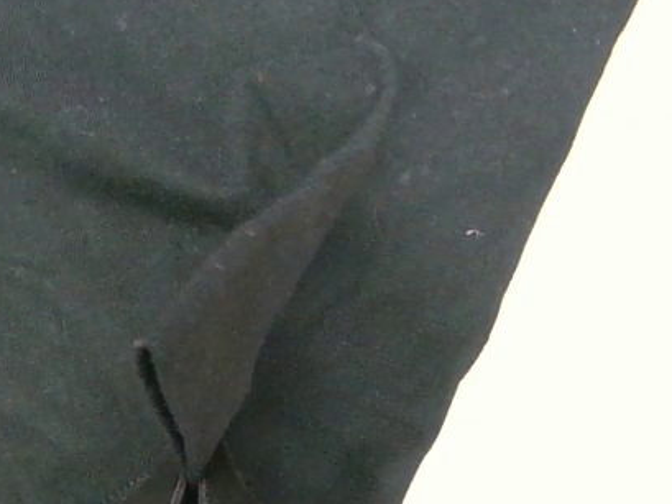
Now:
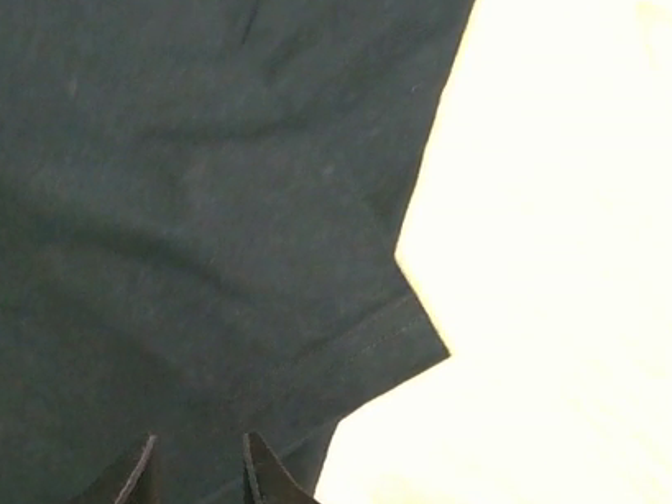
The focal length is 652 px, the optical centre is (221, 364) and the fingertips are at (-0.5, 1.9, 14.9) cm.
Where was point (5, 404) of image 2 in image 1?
[18, 375]
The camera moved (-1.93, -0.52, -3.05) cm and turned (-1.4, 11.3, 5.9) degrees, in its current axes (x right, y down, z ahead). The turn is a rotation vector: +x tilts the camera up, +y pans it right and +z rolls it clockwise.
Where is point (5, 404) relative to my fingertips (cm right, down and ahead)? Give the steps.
In image 1: (18, 375)
Lens distortion: small
Corrected for the turn = (18, 375) rotated by (1.4, -11.3, -5.9) degrees = (-132, 389)
Shift in x = -132 − 5 = -137 px
Pixels from centre = -132 − 221 = -353 px
Depth = (focal length × move right − pixels from centre × move ahead) ÷ shift = (652 × (-1.93) − (-353) × (-3.05)) ÷ (-137) = (-1258.36 − 1076.65) ÷ (-137) = -2335.01 ÷ (-137) = 17.0 cm
Right of the camera = (x − centre x) × depth ÷ focal length = (5 − 221) × 17.0 ÷ 652 = -5.6 cm
Down from the camera = (y − centre y) × depth ÷ focal length = (404 − 364) × 17.0 ÷ 652 = 1.0 cm
From the fingertips = (right, down, depth) − fingertips = (-5.6, 1.0, 17.0) − (-0.5, 1.9, 14.9) = (-5.1, -0.9, 2.1) cm
Between the fingers? no
